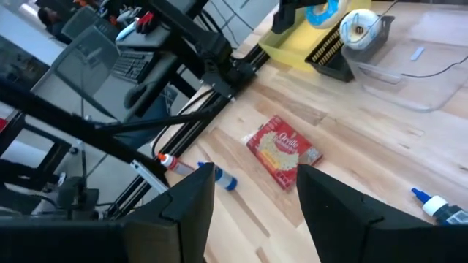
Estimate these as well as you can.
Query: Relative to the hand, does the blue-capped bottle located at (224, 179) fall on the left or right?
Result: left
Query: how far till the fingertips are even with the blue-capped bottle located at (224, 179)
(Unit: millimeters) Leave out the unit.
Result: 355
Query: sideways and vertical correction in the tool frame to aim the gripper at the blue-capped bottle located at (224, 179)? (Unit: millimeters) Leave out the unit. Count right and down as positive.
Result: -33, 221
